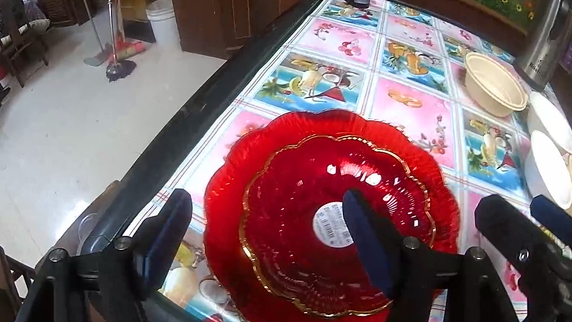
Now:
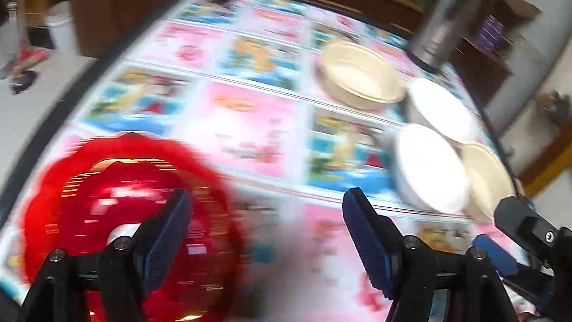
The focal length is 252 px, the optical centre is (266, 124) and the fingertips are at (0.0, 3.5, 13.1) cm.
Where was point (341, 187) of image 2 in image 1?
[493, 181]
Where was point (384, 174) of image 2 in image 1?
[517, 173]
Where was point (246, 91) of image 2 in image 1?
[410, 89]
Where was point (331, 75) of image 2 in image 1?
[479, 83]
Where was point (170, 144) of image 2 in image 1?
[381, 127]
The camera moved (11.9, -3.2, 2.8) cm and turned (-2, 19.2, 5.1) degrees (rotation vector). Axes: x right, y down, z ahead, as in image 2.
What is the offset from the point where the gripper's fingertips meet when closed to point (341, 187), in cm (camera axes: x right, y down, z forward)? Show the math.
Same point in image 1: (493, 181)
Lens distortion: too large to triangulate
Depth by eye ≈ 27.6 cm
Right of the camera ≈ 8.7 cm
Down from the camera ≈ 7.3 cm
From the fingertips = (right, down, depth) − fingertips = (8.7, 7.3, 27.6) − (0.0, 3.5, 13.1) = (8.7, 3.8, 14.5) cm
Between the fingers? no
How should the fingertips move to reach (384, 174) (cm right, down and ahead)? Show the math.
Same point in image 1: (517, 173)
Lens distortion: too large to triangulate
Depth by eye ≈ 29.8 cm
Right of the camera ≈ 15.3 cm
Down from the camera ≈ 6.5 cm
From the fingertips = (right, down, depth) − fingertips = (15.3, 6.5, 29.8) − (0.0, 3.5, 13.1) = (15.3, 3.0, 16.7) cm
Between the fingers? no
